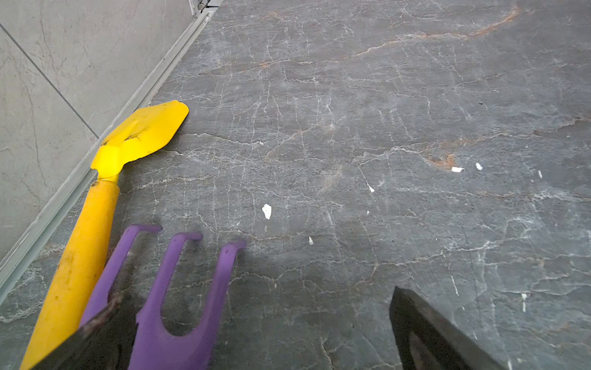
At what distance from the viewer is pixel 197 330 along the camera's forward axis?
0.412 feet

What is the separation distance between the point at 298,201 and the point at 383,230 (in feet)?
0.177

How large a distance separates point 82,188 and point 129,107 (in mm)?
115

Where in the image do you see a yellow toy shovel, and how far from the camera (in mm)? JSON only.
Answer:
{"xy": [103, 201], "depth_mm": 151}

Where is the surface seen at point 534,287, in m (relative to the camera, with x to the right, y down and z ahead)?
(0.119, 0.047, 0.152)

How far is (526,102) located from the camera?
0.218 meters

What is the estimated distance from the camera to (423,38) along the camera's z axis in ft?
0.883

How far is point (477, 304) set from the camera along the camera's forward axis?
0.148 meters

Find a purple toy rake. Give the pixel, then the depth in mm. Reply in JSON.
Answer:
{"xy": [166, 363], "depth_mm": 119}

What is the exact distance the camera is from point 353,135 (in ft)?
0.681

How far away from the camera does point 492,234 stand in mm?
166

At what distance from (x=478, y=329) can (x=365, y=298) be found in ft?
0.168

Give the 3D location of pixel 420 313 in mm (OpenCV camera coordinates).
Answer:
(37, 36, 87)

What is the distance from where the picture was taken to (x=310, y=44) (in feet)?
0.901

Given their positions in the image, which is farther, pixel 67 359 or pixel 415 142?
pixel 415 142

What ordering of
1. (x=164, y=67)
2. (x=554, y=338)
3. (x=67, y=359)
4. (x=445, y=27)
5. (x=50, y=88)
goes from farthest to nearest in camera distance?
(x=164, y=67), (x=445, y=27), (x=50, y=88), (x=554, y=338), (x=67, y=359)

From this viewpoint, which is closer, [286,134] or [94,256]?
[94,256]

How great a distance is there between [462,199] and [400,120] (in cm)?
7.0

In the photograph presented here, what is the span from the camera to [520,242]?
0.163 meters
